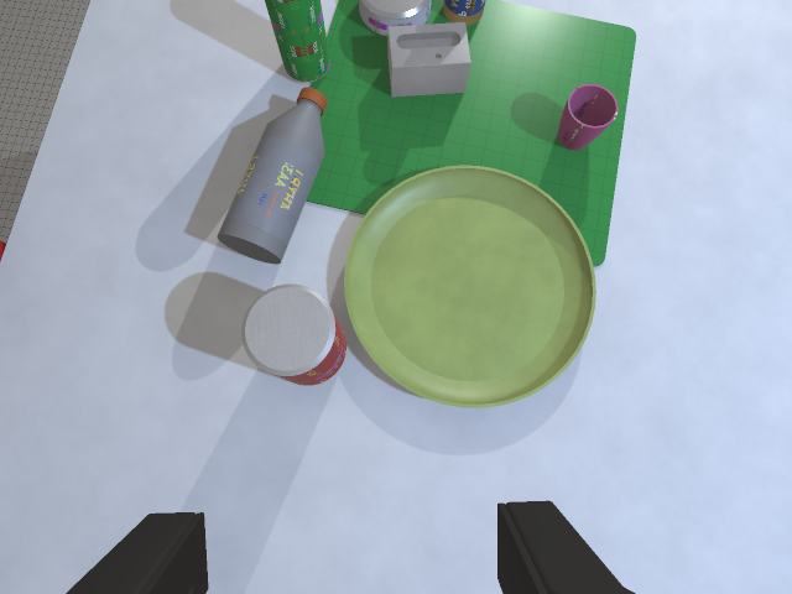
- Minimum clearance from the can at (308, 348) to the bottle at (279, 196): 5 centimetres
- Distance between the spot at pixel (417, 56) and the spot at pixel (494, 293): 26 centimetres
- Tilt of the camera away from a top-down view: 14°
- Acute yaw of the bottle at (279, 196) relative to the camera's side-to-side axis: 72°
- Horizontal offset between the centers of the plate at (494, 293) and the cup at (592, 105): 21 centimetres
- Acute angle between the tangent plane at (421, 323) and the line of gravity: 90°
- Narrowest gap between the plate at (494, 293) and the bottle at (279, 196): 6 centimetres
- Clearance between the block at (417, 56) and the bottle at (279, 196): 7 centimetres
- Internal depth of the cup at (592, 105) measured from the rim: 5 centimetres
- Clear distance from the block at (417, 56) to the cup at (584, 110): 11 centimetres
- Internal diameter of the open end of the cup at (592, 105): 5 centimetres
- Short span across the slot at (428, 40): 2 centimetres
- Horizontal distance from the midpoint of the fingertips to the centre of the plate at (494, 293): 18 centimetres
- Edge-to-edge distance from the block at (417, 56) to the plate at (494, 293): 10 centimetres
